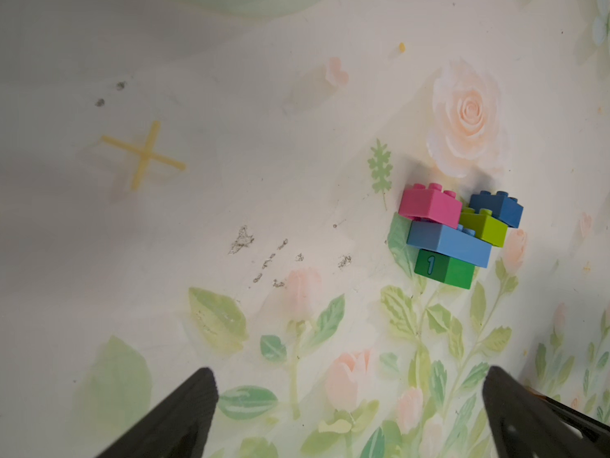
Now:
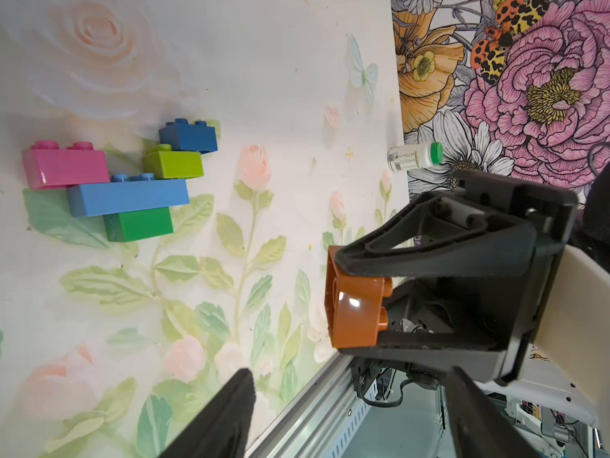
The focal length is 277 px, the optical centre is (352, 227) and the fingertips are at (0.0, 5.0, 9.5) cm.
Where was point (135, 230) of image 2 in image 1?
[450, 275]
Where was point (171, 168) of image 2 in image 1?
[488, 232]
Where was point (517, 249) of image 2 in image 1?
out of view
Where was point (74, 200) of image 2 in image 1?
[416, 231]
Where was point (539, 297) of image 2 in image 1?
out of view
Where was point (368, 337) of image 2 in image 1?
out of view
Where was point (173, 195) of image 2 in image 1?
[480, 256]
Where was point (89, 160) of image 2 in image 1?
[454, 207]
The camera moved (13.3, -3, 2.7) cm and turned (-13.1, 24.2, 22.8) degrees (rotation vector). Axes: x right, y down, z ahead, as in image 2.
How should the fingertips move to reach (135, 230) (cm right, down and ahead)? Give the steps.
Match in image 1: (450, 275)
Lens distortion: small
Without the rotation = (450, 275) rotated by (13.1, -24.2, -22.8) degrees = (329, 194)
Shift in x = 329 − 135 = 194 px
Pixels from centre = 329 − 352 = -23 px
Depth = (focal length × move right − pixels from centre × move ahead) / shift = (277 × 13.3 − (-23) × 2.7) / 194 = (3684.1 − (-62.1)) / 194 = 3746.2 / 194 = 19.3 cm
Right of the camera = (x − centre x) × depth / focal length = (135 − 352) × 19.3 / 277 = -15.1 cm
Down from the camera = (y − centre y) × depth / focal length = (230 − 227) × 19.3 / 277 = 0.2 cm
From the fingertips = (right, down, depth) − fingertips = (-15.1, 0.2, 19.3) − (0.0, 5.0, 9.5) = (-15.1, -4.8, 9.8) cm
Would the fingertips close on that exact spot? no
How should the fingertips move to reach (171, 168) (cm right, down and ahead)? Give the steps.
Match in image 1: (488, 232)
Lens distortion: small
Without the rotation = (488, 232) rotated by (13.1, -24.2, -22.8) degrees = (346, 143)
Shift in x = 346 − 171 = 175 px
Pixels from centre = 346 − 352 = -6 px
Depth = (focal length × move right − pixels from centre × move ahead) / shift = (277 × 13.3 − (-6) × 2.7) / 175 = (3684.1 − (-16.2)) / 175 = 3700.3 / 175 = 21.1 cm
Right of the camera ≈ -13.8 cm
Down from the camera ≈ -4.3 cm
From the fingertips = (right, down, depth) − fingertips = (-13.8, -4.3, 21.1) − (0.0, 5.0, 9.5) = (-13.8, -9.3, 11.6) cm
Would the fingertips close on that exact spot? no
